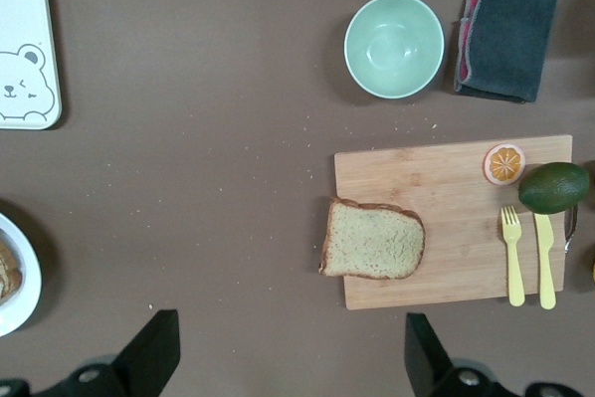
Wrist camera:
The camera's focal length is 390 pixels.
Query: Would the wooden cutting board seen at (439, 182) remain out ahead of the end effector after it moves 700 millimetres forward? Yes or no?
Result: no
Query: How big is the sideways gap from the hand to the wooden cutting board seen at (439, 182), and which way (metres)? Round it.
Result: right: 0.18
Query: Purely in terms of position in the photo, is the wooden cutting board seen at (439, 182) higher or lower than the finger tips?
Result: higher
